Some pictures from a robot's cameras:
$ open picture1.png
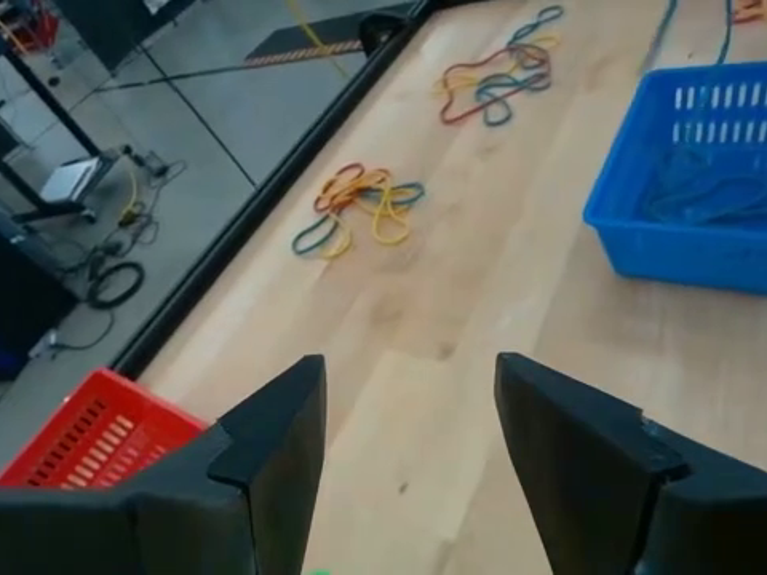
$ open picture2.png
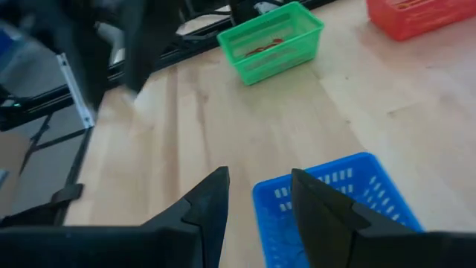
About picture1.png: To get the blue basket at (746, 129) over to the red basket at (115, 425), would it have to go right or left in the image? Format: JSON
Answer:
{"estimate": "left"}
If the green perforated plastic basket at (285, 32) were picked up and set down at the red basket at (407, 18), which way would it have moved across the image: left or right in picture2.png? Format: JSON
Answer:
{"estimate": "right"}
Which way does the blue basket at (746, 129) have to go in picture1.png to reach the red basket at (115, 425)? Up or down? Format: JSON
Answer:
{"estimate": "down"}
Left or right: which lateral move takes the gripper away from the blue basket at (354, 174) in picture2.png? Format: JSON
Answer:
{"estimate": "left"}
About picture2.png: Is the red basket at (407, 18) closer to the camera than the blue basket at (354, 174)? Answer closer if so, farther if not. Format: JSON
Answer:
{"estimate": "farther"}
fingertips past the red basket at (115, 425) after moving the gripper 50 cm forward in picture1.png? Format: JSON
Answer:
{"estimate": true}
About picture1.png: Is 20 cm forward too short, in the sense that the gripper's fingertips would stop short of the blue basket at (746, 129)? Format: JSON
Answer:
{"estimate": true}
